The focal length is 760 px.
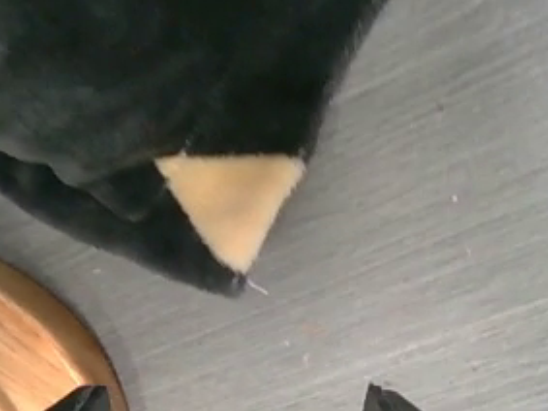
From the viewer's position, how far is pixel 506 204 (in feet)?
0.796

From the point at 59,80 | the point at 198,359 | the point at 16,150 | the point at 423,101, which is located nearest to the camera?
the point at 59,80

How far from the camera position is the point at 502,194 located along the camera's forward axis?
24.2 centimetres

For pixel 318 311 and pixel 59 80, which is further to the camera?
pixel 318 311

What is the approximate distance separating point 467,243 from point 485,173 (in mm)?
23

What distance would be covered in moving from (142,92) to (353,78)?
7.3cm

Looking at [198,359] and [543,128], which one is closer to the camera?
[543,128]

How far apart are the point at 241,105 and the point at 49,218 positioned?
0.071 meters

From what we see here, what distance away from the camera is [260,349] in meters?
0.267

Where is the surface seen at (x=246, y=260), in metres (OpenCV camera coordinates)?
(-0.008, 0.017, 0.231)

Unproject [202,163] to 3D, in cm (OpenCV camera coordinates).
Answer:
(-2.2, -1.2, 23.7)

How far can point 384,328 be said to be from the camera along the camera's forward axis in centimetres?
25.7

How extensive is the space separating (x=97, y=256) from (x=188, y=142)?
0.065 metres

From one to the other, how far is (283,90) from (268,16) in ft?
0.086

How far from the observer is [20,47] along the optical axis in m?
0.182

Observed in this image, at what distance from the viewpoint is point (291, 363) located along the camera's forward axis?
26.6 centimetres

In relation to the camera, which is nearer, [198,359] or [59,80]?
[59,80]

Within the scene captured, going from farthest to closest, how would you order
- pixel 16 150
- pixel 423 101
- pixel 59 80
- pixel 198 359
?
pixel 198 359, pixel 423 101, pixel 16 150, pixel 59 80

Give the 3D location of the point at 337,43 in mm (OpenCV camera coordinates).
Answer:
(19, -47, 236)

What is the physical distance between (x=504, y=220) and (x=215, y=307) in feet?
0.331

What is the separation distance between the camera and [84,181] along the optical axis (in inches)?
9.15

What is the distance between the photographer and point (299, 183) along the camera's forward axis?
254 mm

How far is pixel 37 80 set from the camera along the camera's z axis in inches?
7.55
